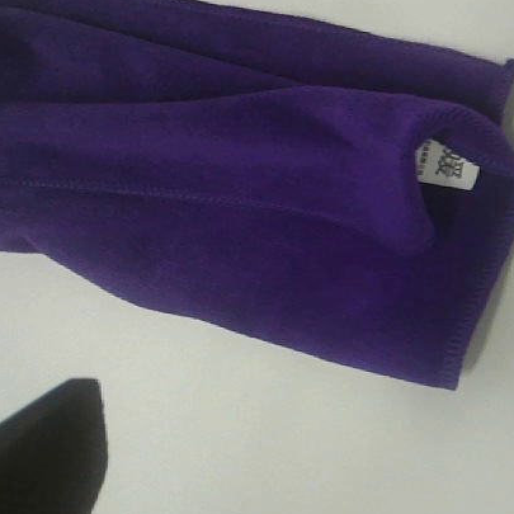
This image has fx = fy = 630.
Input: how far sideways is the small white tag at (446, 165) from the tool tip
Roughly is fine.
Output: Right: 4 centimeters
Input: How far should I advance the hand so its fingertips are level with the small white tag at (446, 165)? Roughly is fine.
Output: 15 centimeters
